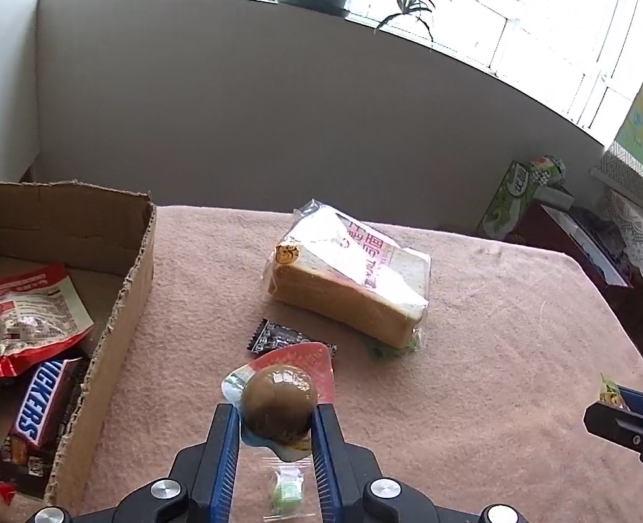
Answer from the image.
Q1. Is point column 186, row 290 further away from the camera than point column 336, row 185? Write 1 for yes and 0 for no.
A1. 0

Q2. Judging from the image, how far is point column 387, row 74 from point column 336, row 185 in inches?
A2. 10.9 inches.

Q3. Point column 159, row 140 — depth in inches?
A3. 26.7 inches.

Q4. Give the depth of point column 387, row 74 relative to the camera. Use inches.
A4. 28.5 inches.

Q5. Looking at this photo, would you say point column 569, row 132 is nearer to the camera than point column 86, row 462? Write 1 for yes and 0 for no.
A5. 0

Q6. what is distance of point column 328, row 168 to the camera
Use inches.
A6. 32.7 inches.

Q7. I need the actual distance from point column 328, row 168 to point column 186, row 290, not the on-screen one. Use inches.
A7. 24.8 inches.

